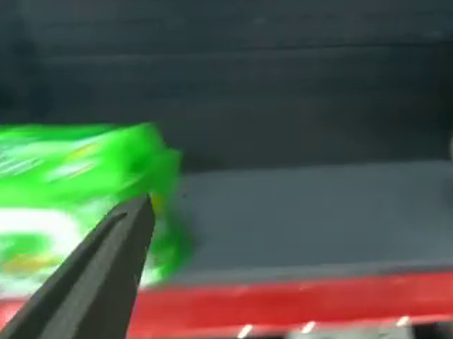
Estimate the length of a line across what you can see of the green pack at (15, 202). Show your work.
True size ≈ 11.2 cm
Edge pixels: (15, 126), (17, 296)
Size in the image = √((17 - 15)² + (296 - 126)²) = 170 px
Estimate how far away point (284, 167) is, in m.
0.437
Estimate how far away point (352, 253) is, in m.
0.362
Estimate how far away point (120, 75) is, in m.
0.534
